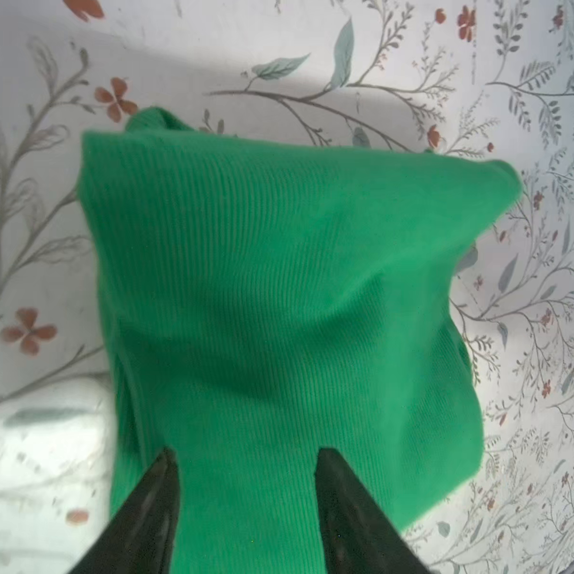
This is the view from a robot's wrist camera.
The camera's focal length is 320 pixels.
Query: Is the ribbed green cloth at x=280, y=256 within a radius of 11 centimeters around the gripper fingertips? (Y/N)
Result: Y
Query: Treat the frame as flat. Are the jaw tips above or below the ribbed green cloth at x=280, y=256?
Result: below
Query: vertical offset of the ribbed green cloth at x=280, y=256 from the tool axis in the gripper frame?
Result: up by 5.0 centimeters
